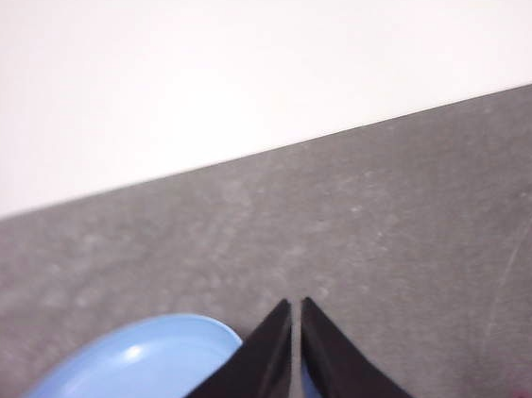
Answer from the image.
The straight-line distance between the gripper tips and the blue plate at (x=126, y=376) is 291 millimeters.
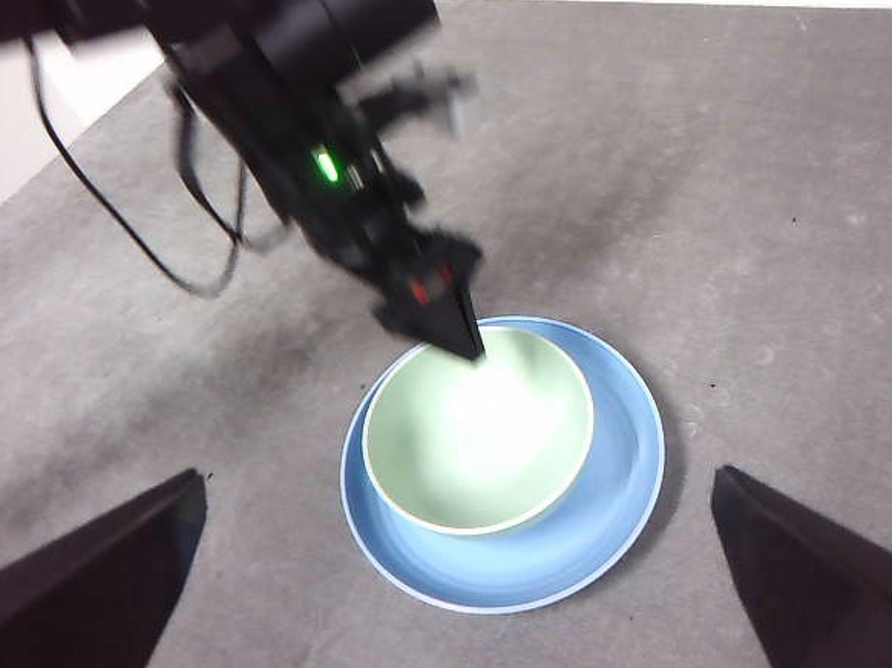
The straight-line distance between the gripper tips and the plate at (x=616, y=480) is 319 millimeters.
